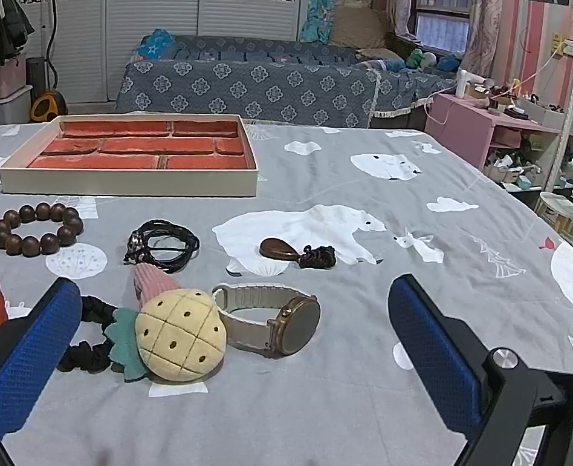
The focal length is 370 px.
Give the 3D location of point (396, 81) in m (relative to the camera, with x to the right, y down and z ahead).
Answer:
(0.619, -0.789, 1.843)

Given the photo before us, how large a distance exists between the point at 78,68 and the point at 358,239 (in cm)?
369.0

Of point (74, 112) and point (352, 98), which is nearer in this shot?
point (352, 98)

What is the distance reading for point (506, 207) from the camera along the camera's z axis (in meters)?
0.46

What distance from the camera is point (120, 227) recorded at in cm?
35.8

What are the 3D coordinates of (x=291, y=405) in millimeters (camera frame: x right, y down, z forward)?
(6, 108, 215)

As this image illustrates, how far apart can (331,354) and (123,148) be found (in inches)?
17.70

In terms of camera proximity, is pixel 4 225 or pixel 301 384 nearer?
pixel 301 384

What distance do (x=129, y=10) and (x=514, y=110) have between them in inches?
130.84

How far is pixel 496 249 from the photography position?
38.1 centimetres

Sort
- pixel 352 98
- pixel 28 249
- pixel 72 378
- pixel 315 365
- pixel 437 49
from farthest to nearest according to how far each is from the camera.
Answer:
1. pixel 437 49
2. pixel 352 98
3. pixel 28 249
4. pixel 315 365
5. pixel 72 378

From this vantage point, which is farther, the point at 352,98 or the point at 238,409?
the point at 352,98

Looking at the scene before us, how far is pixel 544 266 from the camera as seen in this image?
13.99 inches

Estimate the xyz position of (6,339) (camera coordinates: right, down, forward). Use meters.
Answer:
(-0.063, 0.028, 0.067)

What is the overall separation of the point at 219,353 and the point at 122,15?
368.9cm

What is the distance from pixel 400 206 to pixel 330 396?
288 mm

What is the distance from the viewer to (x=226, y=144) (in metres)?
0.58

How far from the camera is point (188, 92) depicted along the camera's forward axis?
1586 mm

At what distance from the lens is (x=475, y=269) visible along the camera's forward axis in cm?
35.1

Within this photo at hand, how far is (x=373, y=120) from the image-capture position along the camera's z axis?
76.21 inches

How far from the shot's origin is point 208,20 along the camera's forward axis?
10.238 feet

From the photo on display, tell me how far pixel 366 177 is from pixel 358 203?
8.5 centimetres

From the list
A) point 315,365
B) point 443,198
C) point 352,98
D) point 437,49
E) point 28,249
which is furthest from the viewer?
point 437,49
